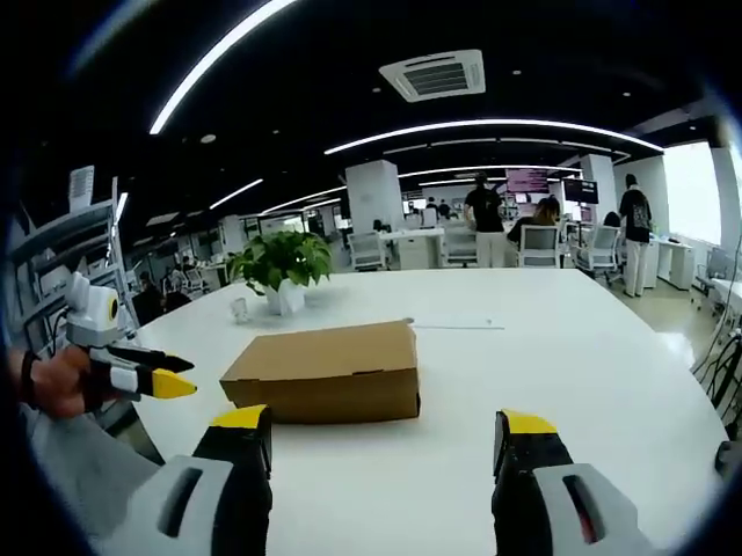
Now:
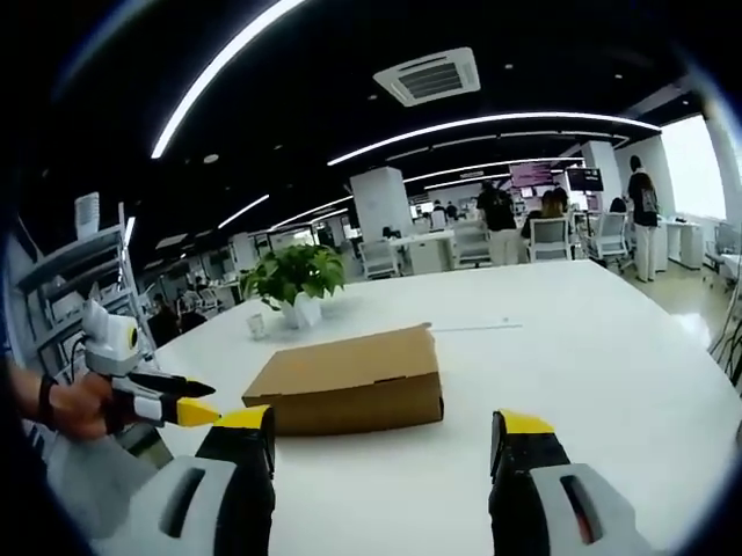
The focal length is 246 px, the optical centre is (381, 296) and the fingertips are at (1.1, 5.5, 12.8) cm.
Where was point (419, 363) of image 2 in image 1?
[399, 358]
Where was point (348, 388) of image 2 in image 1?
[326, 378]
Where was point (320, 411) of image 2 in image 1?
[297, 400]
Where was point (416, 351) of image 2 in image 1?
[397, 346]
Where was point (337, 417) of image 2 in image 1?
[314, 407]
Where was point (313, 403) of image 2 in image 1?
[291, 391]
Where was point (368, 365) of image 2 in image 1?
[348, 356]
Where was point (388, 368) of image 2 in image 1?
[368, 361]
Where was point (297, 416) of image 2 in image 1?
[274, 403]
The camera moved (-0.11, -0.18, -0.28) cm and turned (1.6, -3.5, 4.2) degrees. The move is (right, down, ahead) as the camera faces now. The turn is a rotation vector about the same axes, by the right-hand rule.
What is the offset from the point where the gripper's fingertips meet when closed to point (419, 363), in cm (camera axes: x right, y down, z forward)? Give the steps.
Match in image 1: (399, 358)
Lens distortion: small
Without the rotation = (399, 358) rotated by (-1.6, 3.5, -4.2) degrees = (419, 364)
Shift in y = 364 - 363 = 1 px, too small to triangulate
Depth ≈ 31.4 cm
Right of the camera ≈ 5.0 cm
Down from the camera ≈ 8.8 cm
From the fingertips = (right, down, depth) - fingertips = (5.0, 8.8, 31.4) - (1.1, 5.5, 12.8) = (3.9, 3.3, 18.6) cm
Would the fingertips close on that exact spot? no
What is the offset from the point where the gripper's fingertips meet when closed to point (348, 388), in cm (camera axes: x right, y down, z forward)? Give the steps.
Match in image 1: (326, 378)
Lens distortion: small
Without the rotation = (326, 378) rotated by (-1.6, 3.5, -4.2) degrees = (347, 388)
Shift in x = 347 - 348 = -1 px, too small to triangulate
Depth ≈ 29.7 cm
Right of the camera ≈ -4.3 cm
Down from the camera ≈ 11.8 cm
From the fingertips = (right, down, depth) - fingertips = (-4.3, 11.8, 29.7) - (1.1, 5.5, 12.8) = (-5.4, 6.3, 16.9) cm
Would the fingertips close on that exact spot? no
